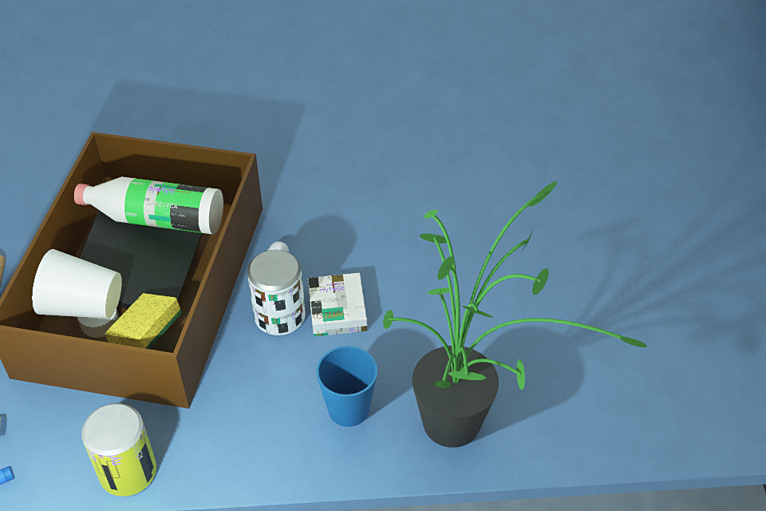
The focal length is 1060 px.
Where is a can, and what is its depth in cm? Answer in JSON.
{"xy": [277, 292], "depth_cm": 144.0}
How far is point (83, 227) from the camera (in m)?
1.630
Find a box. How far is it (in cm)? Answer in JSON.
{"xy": [337, 304], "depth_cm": 151.7}
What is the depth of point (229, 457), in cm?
138.8
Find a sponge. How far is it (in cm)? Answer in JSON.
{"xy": [144, 321], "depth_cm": 143.4}
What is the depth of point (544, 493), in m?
1.371
